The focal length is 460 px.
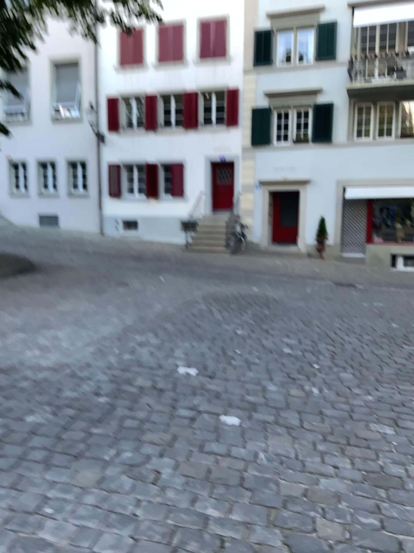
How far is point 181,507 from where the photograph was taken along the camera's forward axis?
6.58 ft

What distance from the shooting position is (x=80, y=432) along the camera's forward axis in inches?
103

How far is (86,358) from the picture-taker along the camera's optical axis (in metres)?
3.89

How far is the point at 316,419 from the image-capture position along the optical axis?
300cm

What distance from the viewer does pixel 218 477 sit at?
7.40ft

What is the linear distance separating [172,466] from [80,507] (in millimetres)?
515

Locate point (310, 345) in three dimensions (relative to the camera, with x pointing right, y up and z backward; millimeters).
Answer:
(1077, -775, -4781)

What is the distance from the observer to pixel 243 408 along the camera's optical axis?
3086 mm

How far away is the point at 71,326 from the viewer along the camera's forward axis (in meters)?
4.89

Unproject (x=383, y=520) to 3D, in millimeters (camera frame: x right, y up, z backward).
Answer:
(770, -1082, -2008)

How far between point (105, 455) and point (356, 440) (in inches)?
57.0

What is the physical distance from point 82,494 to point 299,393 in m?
1.86

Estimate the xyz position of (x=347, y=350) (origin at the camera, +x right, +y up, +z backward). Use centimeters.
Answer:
(143, -80, -468)

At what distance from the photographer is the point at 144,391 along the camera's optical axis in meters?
3.29

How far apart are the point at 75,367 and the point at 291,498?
83.3 inches

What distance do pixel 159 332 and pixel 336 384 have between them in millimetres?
1983

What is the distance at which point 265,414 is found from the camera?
301 cm
